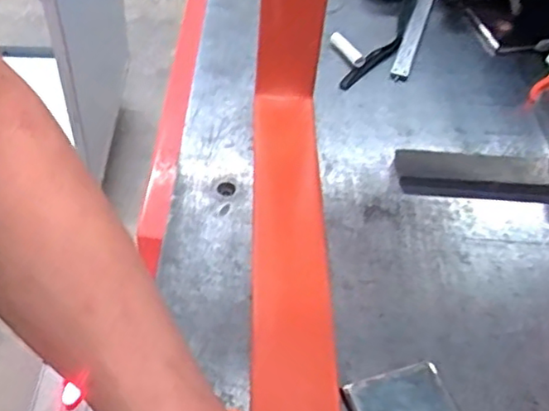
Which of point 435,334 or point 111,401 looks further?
point 435,334

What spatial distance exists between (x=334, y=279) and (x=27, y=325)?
0.691 ft

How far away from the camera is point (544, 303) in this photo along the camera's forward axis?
17.06 inches

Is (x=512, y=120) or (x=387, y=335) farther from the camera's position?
(x=512, y=120)

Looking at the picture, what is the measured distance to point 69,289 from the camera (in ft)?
0.937

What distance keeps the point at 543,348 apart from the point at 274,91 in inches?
10.93

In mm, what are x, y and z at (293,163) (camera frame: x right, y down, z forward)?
(15, -34, 501)

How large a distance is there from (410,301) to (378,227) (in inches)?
2.40

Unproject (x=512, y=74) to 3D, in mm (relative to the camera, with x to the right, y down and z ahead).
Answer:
(219, -121, 590)

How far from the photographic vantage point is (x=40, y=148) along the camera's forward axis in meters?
0.295

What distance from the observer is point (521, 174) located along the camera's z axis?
1.642 feet

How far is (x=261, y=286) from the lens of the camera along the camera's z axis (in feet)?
1.385

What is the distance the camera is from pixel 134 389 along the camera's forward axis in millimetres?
284

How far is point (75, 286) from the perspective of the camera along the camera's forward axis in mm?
286

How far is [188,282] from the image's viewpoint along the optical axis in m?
0.424

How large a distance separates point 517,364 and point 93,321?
0.868ft

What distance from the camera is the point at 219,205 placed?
1.552ft

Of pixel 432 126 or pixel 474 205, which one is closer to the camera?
pixel 474 205

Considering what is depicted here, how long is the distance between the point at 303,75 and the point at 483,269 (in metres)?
0.212

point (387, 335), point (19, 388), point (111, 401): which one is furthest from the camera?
point (19, 388)

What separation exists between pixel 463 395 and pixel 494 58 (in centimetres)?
35.0

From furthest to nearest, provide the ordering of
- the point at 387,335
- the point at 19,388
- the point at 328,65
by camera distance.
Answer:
1. the point at 19,388
2. the point at 328,65
3. the point at 387,335

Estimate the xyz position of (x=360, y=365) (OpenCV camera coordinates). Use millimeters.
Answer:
(51, 97, 392)
